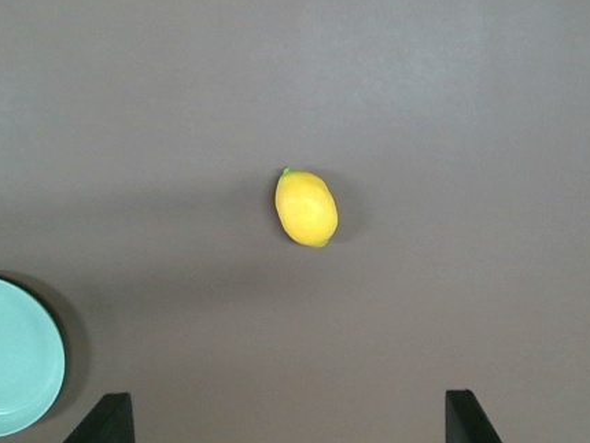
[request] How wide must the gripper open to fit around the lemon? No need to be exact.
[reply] 67 mm
